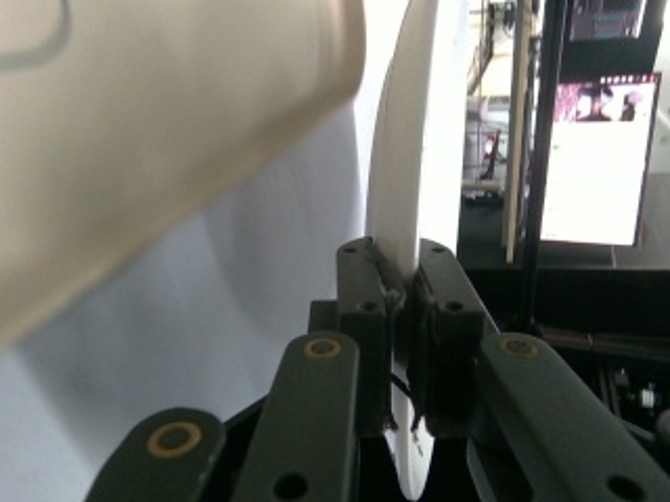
the depth at the surface at (604,224) (cm)? Roughly 202.5cm.
depth from camera for the surface at (423,38)
Use cm. The depth is 8.7cm.
how far away is the surface at (189,335) from the camera in this shot
Use cm. I'd estimate 13.3cm.
Along the viewing direction, how far away is the surface at (405,109) (cm)? The camera is 9.2cm from the surface at (405,109).
